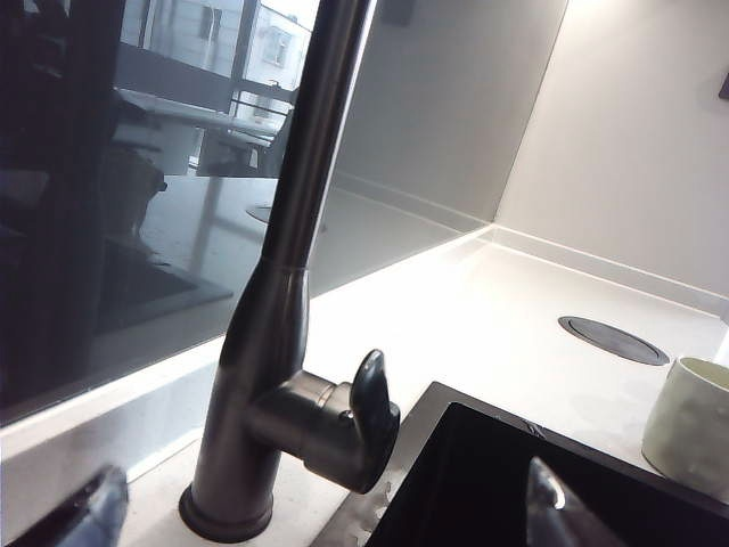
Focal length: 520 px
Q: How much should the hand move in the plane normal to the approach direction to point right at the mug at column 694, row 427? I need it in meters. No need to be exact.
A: right by 0.27 m; down by 0.24 m
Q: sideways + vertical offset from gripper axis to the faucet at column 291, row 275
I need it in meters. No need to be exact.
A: left by 0.03 m; down by 0.04 m
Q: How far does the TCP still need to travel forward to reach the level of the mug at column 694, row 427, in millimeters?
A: approximately 252 mm
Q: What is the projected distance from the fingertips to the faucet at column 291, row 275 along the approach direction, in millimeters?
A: approximately 143 mm
